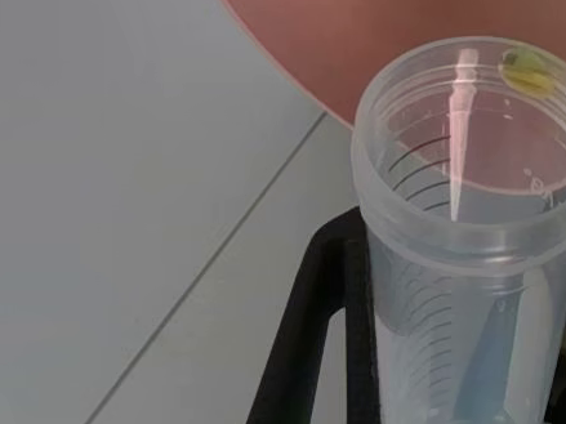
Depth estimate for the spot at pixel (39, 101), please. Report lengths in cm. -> about 32.9 cm
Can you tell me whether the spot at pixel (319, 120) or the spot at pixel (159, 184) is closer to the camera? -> the spot at pixel (159, 184)
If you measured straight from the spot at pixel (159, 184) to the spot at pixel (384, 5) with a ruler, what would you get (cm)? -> about 14.7 cm
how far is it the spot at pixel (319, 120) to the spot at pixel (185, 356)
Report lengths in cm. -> about 14.9 cm
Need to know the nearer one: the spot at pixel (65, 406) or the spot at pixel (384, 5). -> the spot at pixel (384, 5)
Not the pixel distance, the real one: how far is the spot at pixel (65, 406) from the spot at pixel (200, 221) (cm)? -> about 10.9 cm
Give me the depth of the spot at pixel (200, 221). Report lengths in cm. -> about 42.4 cm
